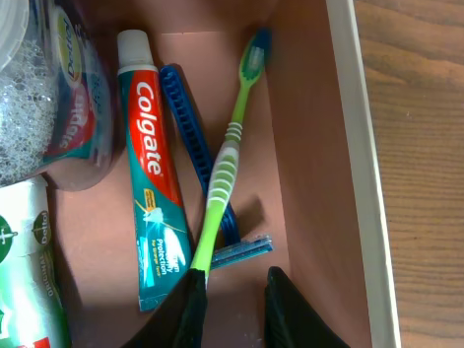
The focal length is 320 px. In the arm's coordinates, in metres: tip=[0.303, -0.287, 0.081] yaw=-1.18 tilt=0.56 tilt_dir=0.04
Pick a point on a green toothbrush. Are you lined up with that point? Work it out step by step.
Green toothbrush: pixel (258, 48)
Where the gripper would land: (194, 244)
Offset right in the picture ≈ 0.037 m
Offset up in the picture ≈ 0.113 m
Picture right, in the arm's axes = (cos(yaw), sin(yaw)) = (cos(-1.18), sin(-1.18)) = (0.381, -0.925)
Picture up, in the arm's axes = (-sin(yaw), cos(yaw)) = (0.925, 0.381)
Move = offset right · picture right + offset up · picture up = 0.037 · (0.381, -0.925) + 0.113 · (0.925, 0.381) = (0.119, 0.009) m
Goal = tip + move = (0.303, -0.287) + (0.119, 0.009) = (0.422, -0.278) m
Length of the move = √(0.119² + 0.009²) = 0.119 m
Lined up (within 0.02 m)? 0.119 ≥ 0.02, so no
